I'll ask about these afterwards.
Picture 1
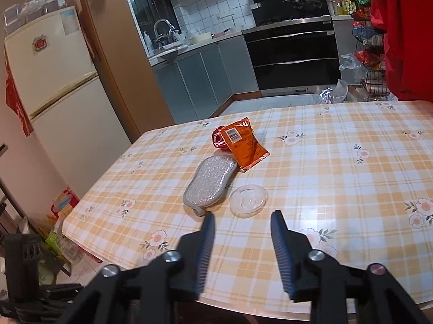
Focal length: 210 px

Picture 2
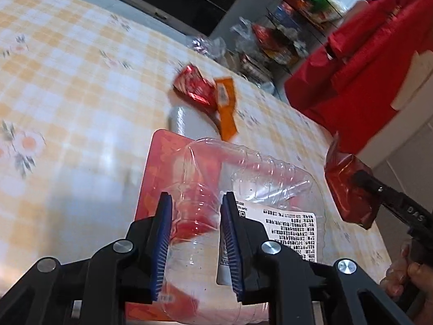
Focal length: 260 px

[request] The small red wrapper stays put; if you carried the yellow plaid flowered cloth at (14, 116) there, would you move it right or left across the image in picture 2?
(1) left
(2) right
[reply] 2
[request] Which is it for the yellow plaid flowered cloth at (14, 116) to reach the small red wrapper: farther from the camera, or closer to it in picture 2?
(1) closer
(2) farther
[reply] 2
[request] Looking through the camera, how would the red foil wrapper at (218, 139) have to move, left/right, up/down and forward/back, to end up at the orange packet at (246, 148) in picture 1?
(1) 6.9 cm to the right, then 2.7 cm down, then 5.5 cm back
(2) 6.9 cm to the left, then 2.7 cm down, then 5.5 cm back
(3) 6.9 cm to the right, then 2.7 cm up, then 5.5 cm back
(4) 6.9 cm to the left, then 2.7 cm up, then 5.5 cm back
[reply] 1
